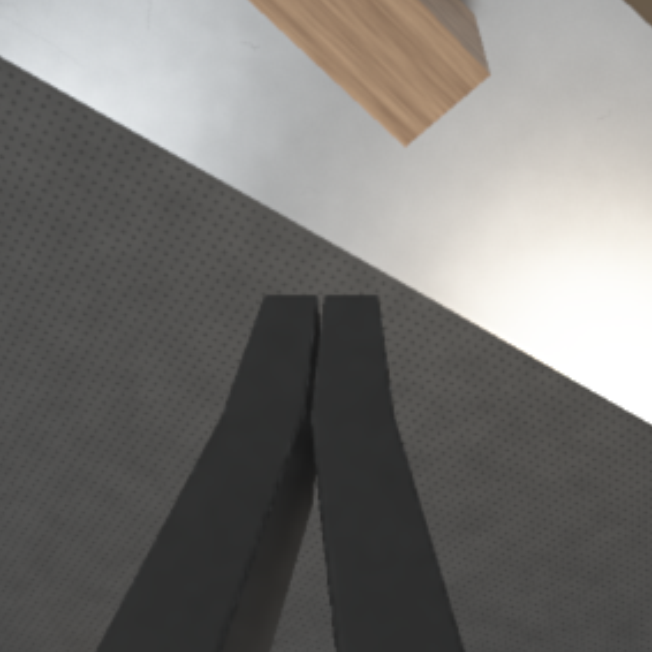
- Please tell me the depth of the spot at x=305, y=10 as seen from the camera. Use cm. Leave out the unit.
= 23.2
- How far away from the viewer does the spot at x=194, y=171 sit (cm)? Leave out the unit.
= 106.2
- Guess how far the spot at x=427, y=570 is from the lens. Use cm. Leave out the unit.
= 7.8
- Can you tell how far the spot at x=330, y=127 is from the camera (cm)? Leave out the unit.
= 30.8
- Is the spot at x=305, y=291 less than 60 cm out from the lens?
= nope
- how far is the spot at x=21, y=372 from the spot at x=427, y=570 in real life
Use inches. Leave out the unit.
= 50.6
